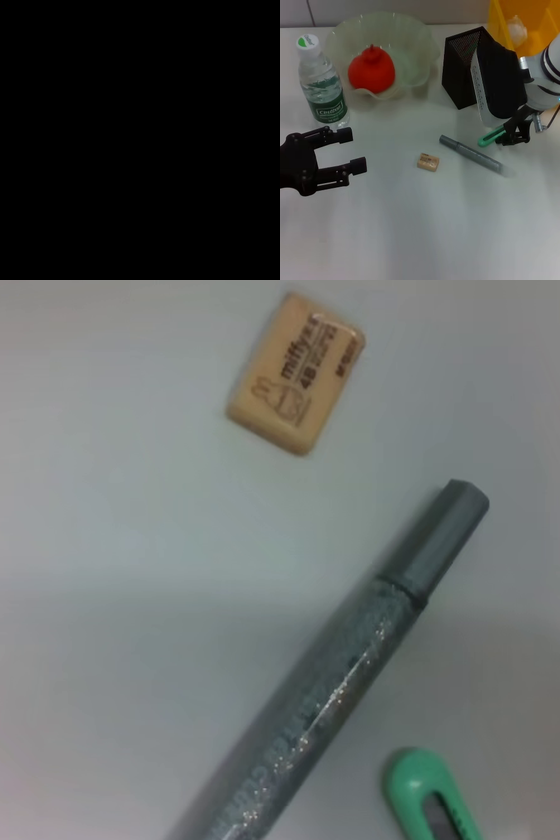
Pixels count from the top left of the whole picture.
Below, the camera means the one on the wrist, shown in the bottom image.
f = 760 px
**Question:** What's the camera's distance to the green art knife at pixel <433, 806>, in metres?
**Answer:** Estimated at 0.178 m.

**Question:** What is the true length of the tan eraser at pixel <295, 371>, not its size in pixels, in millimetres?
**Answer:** Probably 34 mm.

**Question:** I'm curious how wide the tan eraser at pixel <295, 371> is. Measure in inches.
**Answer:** That'd be about 0.9 in.

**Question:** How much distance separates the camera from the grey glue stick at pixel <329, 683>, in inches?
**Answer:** The depth is 6.7 in.

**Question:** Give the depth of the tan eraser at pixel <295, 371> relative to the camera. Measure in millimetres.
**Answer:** I'd say 178 mm.

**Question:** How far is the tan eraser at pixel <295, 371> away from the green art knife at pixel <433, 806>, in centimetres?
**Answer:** 10.6 cm or so.

